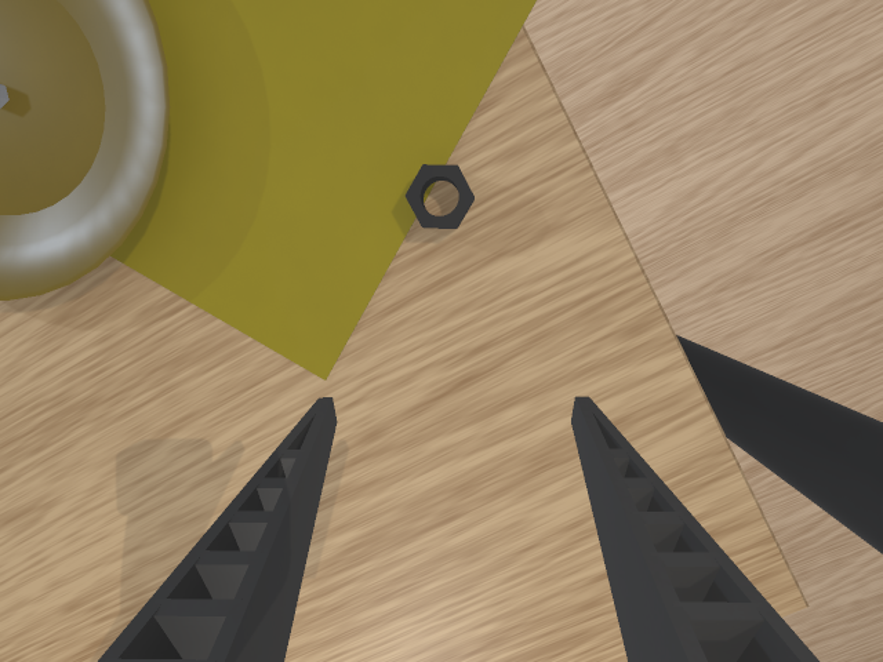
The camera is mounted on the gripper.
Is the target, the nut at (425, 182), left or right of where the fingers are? left
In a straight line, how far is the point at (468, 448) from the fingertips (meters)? 0.190
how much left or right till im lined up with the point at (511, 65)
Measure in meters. right by 0.031
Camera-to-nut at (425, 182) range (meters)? 0.252
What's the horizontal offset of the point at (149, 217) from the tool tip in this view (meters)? left by 0.178
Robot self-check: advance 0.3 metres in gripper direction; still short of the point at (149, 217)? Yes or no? No
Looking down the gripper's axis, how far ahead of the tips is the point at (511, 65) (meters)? 0.208
